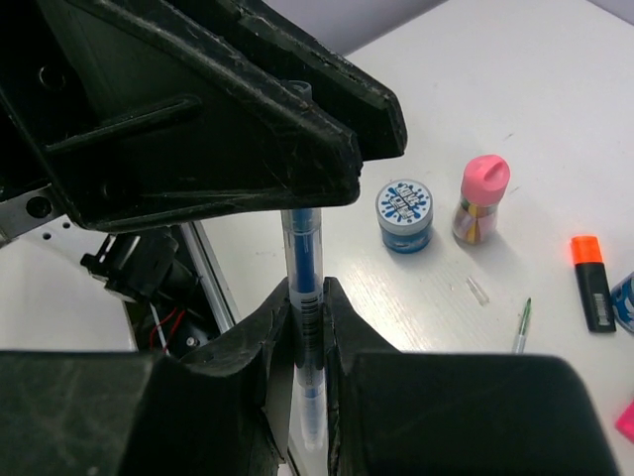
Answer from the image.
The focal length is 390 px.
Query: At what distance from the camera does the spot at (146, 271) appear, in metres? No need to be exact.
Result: 0.40 m
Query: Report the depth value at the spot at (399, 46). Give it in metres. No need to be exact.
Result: 0.65 m
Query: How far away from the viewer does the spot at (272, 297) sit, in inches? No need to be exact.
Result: 5 in
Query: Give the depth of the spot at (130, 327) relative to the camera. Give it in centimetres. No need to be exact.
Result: 52 cm
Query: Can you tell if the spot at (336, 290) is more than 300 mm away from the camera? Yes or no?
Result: no
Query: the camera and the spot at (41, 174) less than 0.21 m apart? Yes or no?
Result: yes
